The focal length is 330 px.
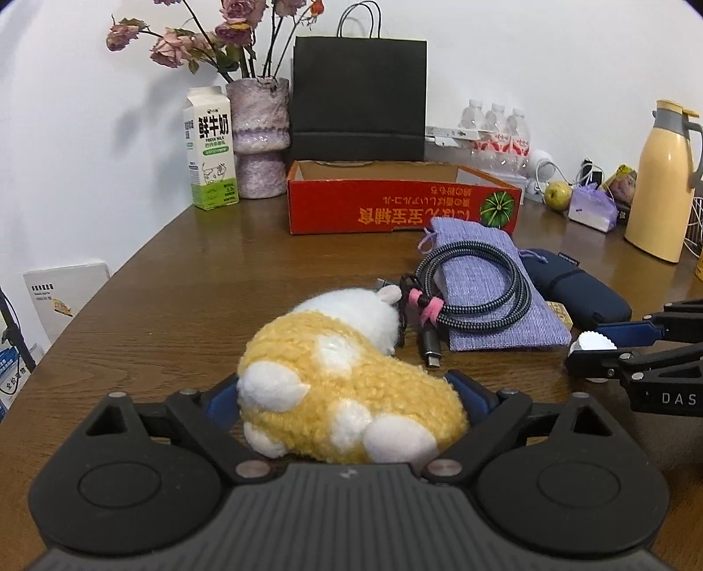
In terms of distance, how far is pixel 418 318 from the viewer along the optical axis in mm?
238

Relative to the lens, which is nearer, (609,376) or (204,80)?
(609,376)

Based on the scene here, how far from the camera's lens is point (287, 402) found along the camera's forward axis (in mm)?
108

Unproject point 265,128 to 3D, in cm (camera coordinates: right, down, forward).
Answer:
(-15.5, -30.1, 53.4)

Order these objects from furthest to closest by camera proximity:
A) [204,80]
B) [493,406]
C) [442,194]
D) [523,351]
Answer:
[204,80], [442,194], [523,351], [493,406]

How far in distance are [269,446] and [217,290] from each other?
212 millimetres

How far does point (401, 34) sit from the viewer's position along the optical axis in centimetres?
56.0

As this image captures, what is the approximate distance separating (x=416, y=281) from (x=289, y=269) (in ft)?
0.47

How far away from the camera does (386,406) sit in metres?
0.10

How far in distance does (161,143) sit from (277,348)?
0.75 meters

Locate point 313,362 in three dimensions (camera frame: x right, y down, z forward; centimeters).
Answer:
(-1.3, 2.4, 11.4)

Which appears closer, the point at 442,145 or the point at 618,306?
the point at 618,306

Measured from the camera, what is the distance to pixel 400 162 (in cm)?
59.3

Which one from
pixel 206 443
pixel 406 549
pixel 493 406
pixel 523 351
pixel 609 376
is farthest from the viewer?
pixel 523 351

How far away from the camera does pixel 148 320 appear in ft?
0.80

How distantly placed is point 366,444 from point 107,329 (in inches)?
10.04

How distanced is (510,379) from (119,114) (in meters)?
0.90

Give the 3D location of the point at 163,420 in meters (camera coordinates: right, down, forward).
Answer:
(-0.056, 0.039, 0.082)

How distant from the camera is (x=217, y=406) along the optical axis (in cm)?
10.5

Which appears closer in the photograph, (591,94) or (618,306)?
(618,306)

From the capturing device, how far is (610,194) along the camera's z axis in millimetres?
704

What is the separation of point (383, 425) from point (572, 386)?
0.17m

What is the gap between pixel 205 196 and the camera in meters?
0.54
